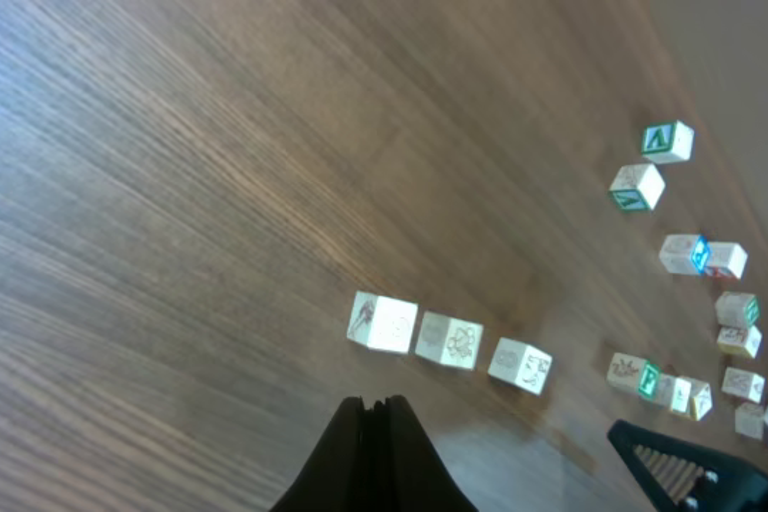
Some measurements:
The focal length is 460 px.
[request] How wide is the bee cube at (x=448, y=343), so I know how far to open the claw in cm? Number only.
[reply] 3.8
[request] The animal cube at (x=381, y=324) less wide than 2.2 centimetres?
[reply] nope
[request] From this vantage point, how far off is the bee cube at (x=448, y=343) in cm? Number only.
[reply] 29.3
